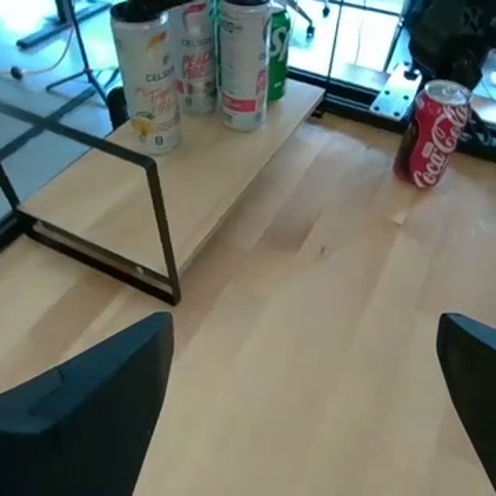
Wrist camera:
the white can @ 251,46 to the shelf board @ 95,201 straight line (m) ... 0.240
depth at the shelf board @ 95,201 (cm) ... 47.9
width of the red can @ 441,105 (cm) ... 6.2
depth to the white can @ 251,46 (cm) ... 48.9
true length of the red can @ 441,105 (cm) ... 12.4
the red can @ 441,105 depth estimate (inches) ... 19.6
